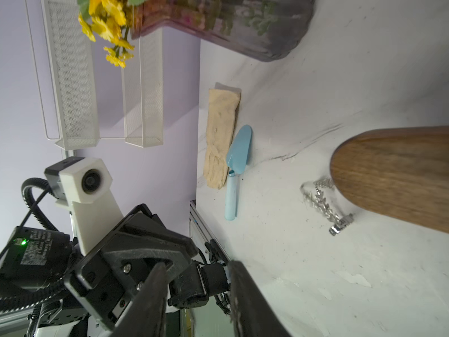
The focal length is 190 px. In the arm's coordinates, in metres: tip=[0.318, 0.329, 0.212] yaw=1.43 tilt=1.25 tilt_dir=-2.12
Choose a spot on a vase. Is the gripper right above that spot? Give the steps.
Vase: pixel (260, 28)
Spot straight below the gripper: (414, 223)
Error right in the picture: about -0.114 m
Error up in the picture: about 0.194 m
Picture right, in the arm's axes = (cos(yaw), sin(yaw)) = (cos(1.43), sin(1.43)) = (0.140, 0.990)
Picture up, in the arm's axes = (-sin(yaw), cos(yaw)) = (-0.990, 0.140)
Move = error right * picture right + error up * picture up = -0.114 * (0.140, 0.990) + 0.194 * (-0.990, 0.140) = (-0.208, -0.086) m
Goal = tip + move = (0.318, 0.329) + (-0.208, -0.086) = (0.110, 0.243) m
Distance to move = sqrt((-0.208)^2 + (-0.086)^2) = 0.225 m
Lined up (within 0.02 m)? 0.225 >= 0.02, so no
